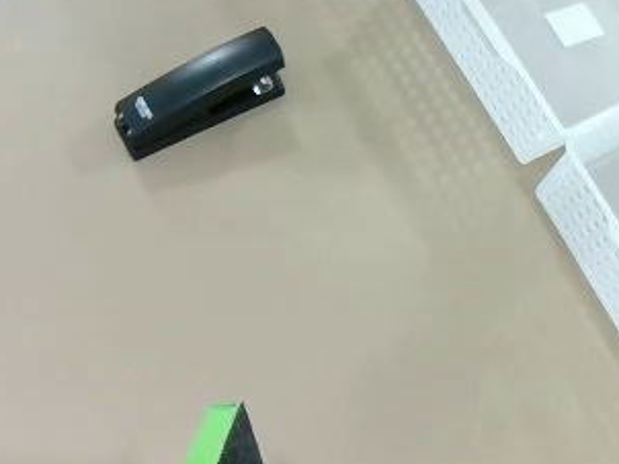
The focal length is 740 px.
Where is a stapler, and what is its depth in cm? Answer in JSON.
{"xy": [201, 93], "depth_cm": 46.0}
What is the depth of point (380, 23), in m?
0.577
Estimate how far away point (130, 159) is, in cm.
47.7
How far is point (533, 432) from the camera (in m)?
0.485
